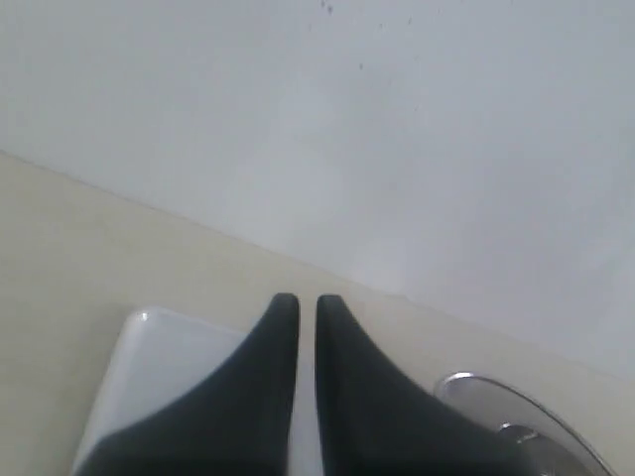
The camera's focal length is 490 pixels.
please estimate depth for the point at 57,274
Seen from the camera, the point at 57,274 lies at a depth of 497 millimetres.
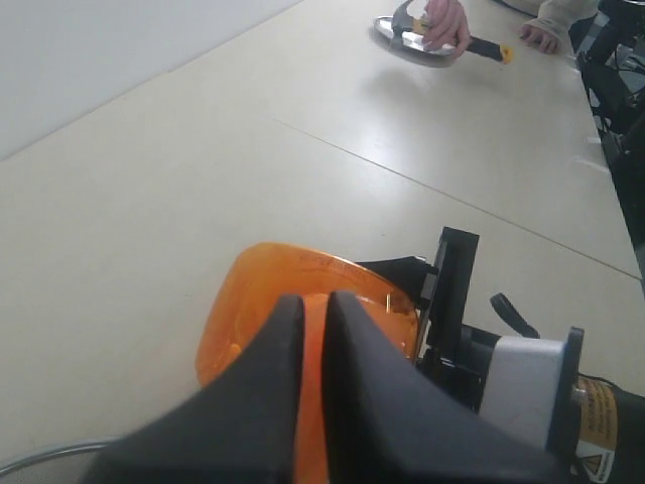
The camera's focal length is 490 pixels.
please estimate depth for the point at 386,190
Seen from the camera, the point at 386,190 lies at a depth of 584 millimetres.
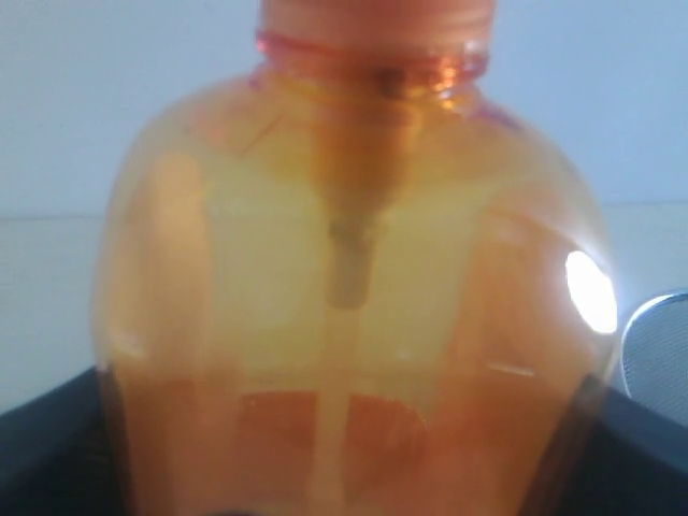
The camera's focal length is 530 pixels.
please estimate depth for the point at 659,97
Seen from the camera, the point at 659,97 lies at a depth of 503 millimetres.
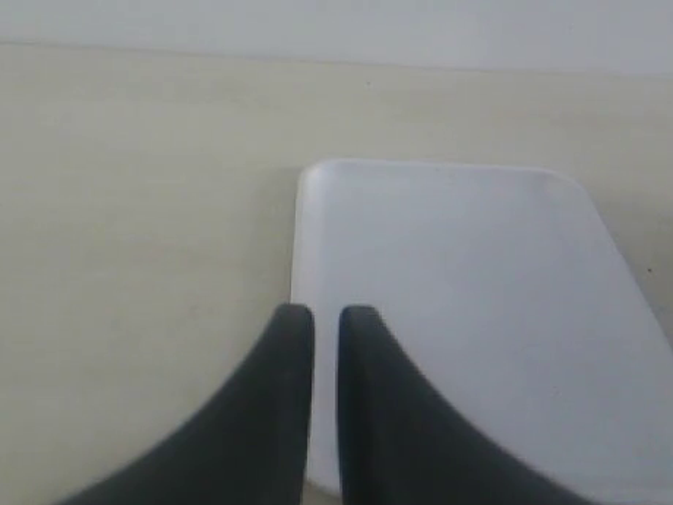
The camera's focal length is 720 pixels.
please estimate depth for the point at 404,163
Seen from the camera, the point at 404,163 lies at a depth of 536 millimetres.
